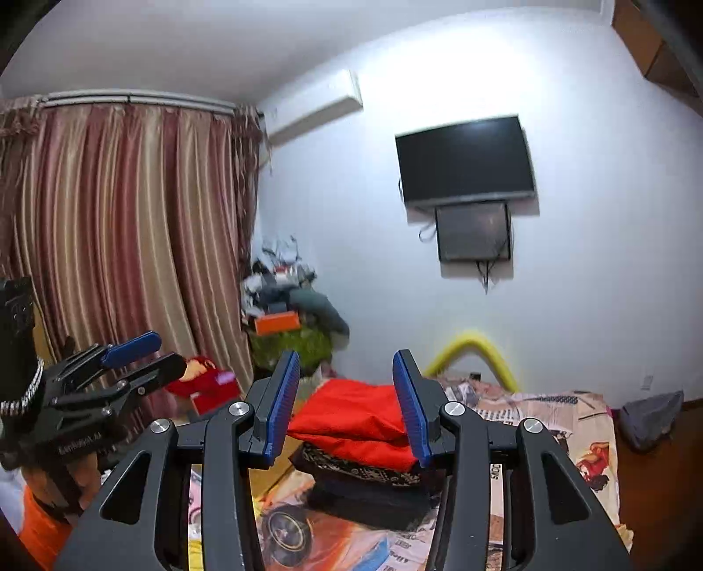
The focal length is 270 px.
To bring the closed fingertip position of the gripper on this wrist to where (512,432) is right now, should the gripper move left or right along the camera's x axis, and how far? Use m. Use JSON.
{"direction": "right", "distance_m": 0.055}

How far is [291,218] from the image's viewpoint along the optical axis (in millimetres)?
2007

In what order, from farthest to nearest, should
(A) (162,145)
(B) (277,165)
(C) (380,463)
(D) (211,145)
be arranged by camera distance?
(B) (277,165), (D) (211,145), (A) (162,145), (C) (380,463)

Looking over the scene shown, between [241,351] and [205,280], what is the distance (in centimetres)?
55.1

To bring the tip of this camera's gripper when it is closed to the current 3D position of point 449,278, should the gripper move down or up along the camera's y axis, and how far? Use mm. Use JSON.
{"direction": "up", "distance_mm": 104}

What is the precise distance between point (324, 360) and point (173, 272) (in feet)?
3.965

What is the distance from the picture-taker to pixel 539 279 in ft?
3.673

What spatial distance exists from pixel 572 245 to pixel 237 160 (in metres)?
2.335

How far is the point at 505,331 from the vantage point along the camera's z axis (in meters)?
1.273

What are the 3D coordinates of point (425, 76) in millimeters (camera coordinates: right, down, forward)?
(490, -1274, 1187)

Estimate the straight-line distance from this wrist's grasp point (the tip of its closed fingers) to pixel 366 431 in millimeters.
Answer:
293

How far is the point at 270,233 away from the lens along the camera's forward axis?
7.155ft

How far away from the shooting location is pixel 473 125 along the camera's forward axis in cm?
108.8

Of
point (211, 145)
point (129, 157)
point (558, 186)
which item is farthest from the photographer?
point (211, 145)

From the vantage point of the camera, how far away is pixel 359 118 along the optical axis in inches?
59.52

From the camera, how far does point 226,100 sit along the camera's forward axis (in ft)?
5.601

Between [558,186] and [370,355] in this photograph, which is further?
[370,355]

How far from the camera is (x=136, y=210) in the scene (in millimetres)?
1263

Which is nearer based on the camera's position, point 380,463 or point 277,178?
point 380,463

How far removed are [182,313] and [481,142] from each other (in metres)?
1.976

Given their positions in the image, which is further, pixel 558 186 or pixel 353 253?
pixel 353 253

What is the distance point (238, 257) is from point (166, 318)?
0.764 metres

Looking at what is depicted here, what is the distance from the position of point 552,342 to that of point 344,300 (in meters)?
1.355

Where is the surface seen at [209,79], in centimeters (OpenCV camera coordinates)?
(-98.3, -154.3, 134.8)

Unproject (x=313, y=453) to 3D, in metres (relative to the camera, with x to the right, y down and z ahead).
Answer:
(-0.051, 0.282, 0.406)

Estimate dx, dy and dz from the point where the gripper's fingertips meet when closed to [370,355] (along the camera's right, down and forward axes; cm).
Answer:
(18.1, 41.2, 169.7)

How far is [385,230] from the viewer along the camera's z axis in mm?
1590
